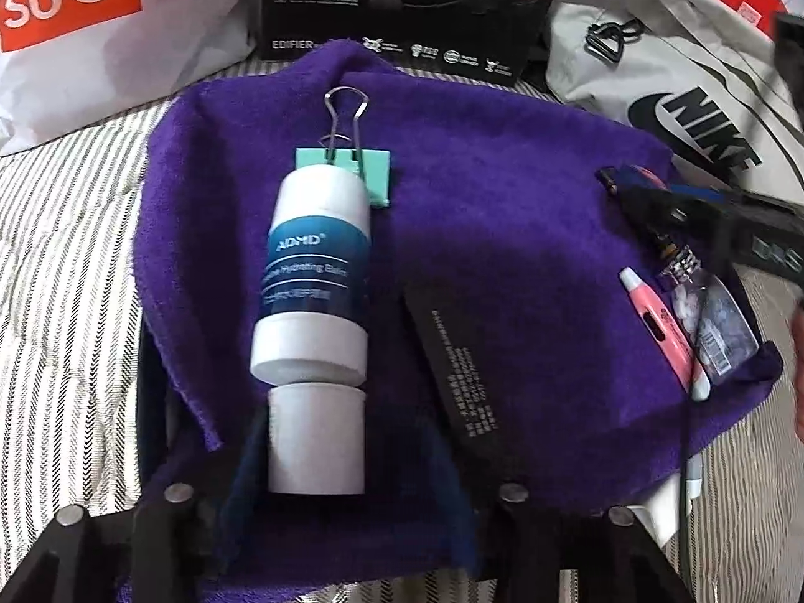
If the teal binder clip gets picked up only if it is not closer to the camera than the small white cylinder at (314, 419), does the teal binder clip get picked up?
yes

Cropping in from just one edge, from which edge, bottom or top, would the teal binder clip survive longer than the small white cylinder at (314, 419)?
bottom

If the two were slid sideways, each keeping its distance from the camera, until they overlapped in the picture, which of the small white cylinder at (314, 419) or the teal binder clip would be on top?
the small white cylinder

